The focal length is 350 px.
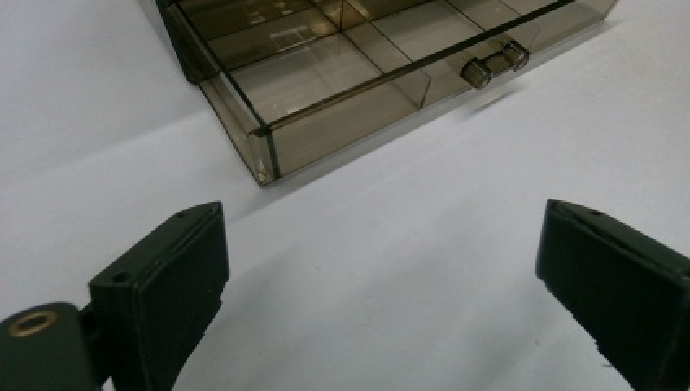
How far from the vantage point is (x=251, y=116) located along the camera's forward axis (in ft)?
0.38

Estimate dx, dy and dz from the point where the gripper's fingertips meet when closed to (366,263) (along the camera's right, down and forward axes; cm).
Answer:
(-0.2, 1.6, 0.8)

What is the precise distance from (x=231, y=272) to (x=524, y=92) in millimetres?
159

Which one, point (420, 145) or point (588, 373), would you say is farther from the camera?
point (420, 145)

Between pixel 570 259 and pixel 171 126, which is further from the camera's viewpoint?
pixel 171 126

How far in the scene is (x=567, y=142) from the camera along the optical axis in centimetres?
15.7

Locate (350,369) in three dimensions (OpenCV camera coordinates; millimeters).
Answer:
(2, 51, 104)

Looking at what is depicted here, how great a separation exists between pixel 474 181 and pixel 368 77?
0.07 metres

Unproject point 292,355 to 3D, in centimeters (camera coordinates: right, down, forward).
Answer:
(-1.6, 4.8, 10.5)

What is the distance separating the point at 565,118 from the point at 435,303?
0.12 meters

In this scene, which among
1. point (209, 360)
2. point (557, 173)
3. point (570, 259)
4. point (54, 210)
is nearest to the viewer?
point (570, 259)

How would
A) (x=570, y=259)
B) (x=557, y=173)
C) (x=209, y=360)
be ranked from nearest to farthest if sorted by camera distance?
1. (x=570, y=259)
2. (x=209, y=360)
3. (x=557, y=173)

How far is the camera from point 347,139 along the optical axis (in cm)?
14.5

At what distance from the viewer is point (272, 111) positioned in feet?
0.52

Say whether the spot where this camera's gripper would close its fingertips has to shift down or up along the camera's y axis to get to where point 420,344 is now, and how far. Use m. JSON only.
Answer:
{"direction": "down", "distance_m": 0.038}

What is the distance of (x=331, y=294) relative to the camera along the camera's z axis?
0.12 meters

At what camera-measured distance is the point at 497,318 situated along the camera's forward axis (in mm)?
113

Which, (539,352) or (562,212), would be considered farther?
(539,352)

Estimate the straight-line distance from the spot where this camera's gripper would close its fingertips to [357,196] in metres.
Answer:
0.03

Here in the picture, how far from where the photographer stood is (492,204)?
137 mm

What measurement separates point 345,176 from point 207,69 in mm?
78

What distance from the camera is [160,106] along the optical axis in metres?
0.16

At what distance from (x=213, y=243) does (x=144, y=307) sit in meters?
0.03

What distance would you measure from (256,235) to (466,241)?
7.6 centimetres

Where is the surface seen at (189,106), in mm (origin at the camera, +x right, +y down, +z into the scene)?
(-70, -40, 158)

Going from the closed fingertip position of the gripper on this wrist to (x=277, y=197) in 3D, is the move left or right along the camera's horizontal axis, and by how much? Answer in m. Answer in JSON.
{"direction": "left", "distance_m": 0.035}

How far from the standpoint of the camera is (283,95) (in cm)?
16.3
